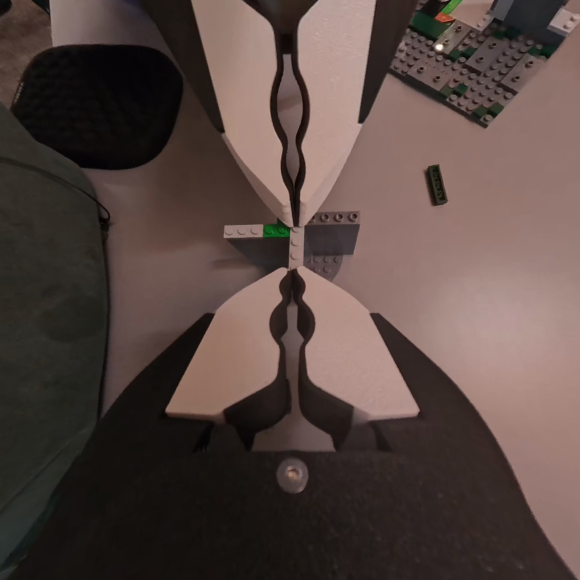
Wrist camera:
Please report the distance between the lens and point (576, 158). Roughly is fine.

roughly 8 inches

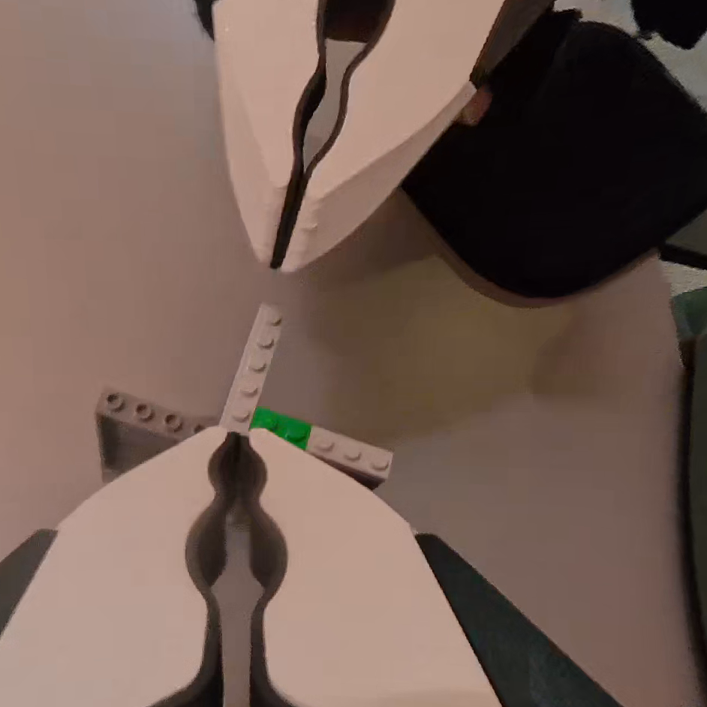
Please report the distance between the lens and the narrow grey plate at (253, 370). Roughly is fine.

roughly 6 inches

